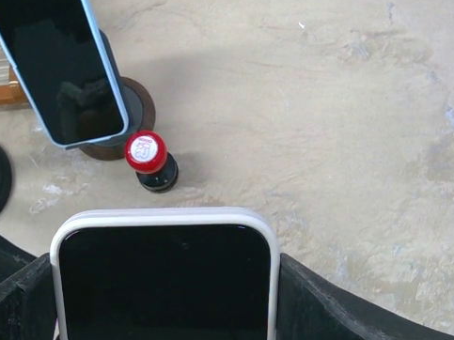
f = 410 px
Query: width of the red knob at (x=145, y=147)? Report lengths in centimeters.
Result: around 3.5 cm
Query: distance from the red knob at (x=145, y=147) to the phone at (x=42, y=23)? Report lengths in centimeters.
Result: around 12.1 cm
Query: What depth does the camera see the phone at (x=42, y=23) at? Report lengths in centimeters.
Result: around 30.5 cm
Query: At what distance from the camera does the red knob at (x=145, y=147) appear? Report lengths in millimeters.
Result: around 343 mm
